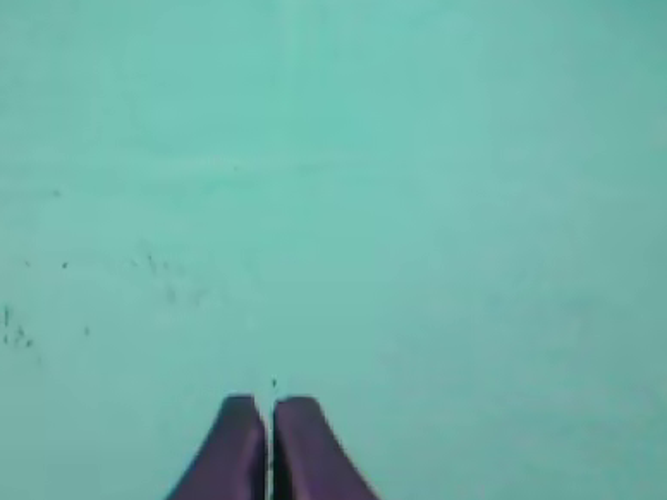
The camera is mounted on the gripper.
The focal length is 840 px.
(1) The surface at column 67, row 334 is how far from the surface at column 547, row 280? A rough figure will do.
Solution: Approx. 18 cm
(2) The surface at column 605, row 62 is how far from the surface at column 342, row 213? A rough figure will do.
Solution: Approx. 18 cm
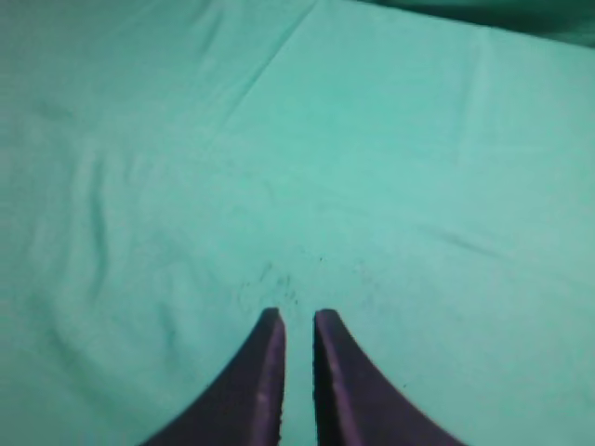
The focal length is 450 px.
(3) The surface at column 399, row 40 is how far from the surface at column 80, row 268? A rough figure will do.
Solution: Approx. 45 cm
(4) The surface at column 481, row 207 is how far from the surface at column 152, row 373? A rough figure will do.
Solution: Approx. 30 cm
